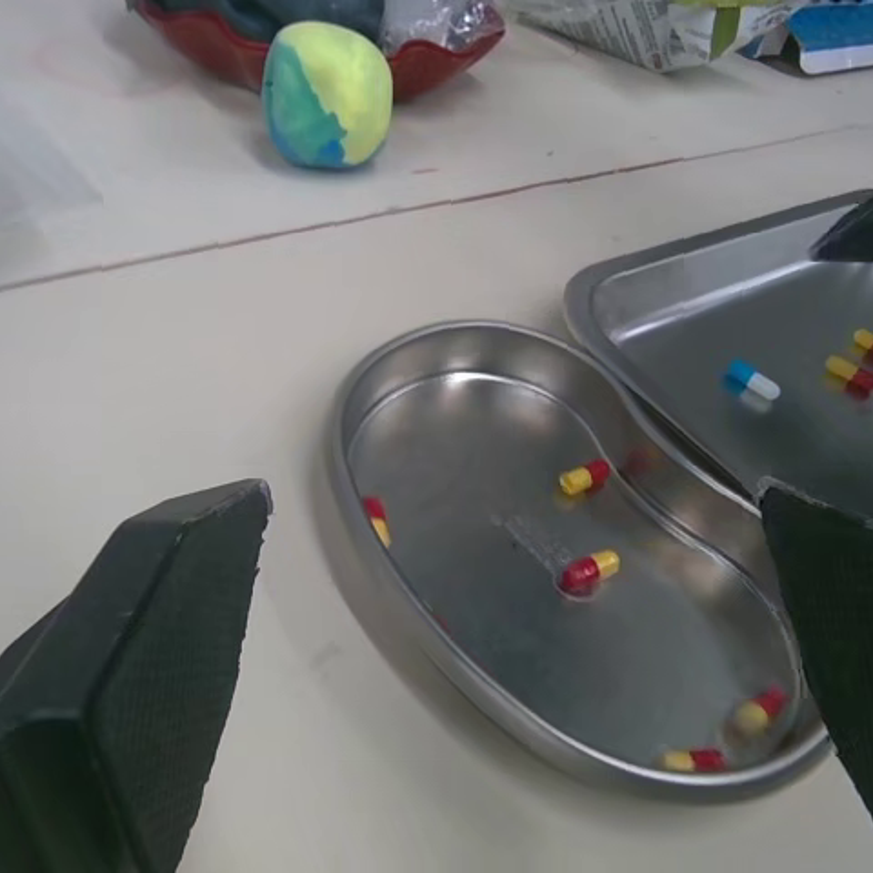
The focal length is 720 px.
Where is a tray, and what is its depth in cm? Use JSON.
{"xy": [461, 422], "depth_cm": 26.2}
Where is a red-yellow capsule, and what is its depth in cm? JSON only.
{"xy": [582, 577], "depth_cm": 21.7}
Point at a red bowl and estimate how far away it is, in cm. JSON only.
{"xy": [199, 35], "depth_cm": 38.7}
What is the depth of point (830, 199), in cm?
40.6
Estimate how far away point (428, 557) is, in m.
0.219
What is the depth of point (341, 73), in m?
0.335
